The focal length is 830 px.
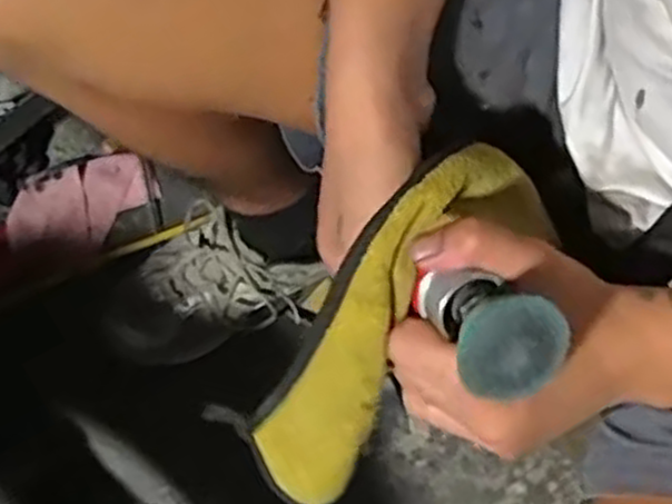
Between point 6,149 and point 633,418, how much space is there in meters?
0.625

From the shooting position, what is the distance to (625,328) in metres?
0.389

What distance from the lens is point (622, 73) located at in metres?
0.426

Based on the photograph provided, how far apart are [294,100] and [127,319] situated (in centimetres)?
42.1

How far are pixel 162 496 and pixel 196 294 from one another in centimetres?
19.3

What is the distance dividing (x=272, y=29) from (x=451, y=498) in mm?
533

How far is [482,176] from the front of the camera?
40.3cm

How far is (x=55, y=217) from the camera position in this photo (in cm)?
83.5

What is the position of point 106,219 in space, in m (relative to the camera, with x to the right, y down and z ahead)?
(-0.239, -0.035, 0.858)

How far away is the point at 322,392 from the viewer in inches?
15.91

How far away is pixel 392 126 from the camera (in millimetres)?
382

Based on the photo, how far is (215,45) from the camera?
0.403m

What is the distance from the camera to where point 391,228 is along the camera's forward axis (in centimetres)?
36.9

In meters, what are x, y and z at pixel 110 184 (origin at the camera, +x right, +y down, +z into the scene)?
(-0.236, -0.072, 0.859)

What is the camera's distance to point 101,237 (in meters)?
0.858

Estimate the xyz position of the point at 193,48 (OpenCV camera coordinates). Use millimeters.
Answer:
(-71, -101, 401)

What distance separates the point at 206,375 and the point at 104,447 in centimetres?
11.4

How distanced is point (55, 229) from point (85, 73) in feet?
1.548
